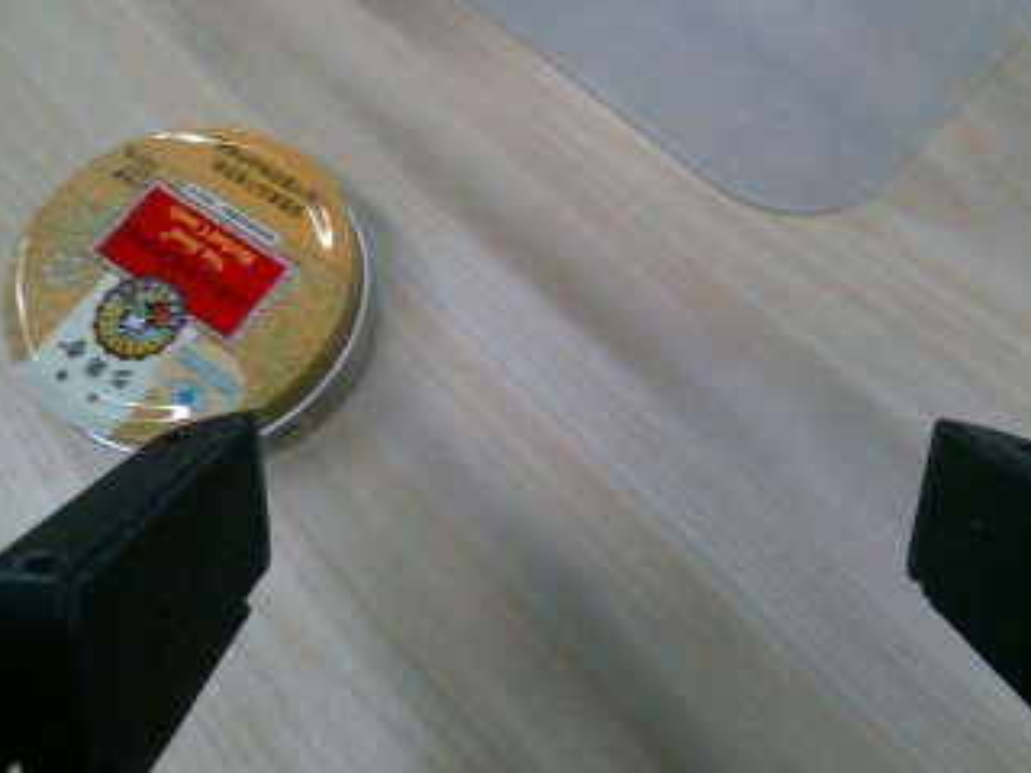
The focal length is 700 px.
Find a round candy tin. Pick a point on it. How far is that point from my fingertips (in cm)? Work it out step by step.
Where the fingertips would meet: pixel (572, 426), depth ≈ 11.2 cm
Round candy tin: pixel (188, 297), depth ≈ 13.5 cm
Forward = object depth - fingertip depth = 13.5 - 11.2 = 2.3 cm
Right of the fingertips ≈ -7.2 cm
Down from the fingertips ≈ -2.4 cm
Straight-line distance = √(forward² + right² + down²) = √(2.3² + (-7.2)² + (-2.4)²) = 7.9 cm
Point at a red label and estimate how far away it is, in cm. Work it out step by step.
Pixel: (169, 246)
Edges: (174, 285), (215, 223)
Size in the image = √((215 - 174)² + (285 - 223)²) = 74 px
Physical size ≈ 1.5 cm
Depth = focal length × physical size / size in the image = 700 × 1.5 / 74 = 14.2 cm
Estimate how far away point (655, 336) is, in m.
0.155
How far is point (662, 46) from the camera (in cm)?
17.9
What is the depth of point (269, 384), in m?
0.128
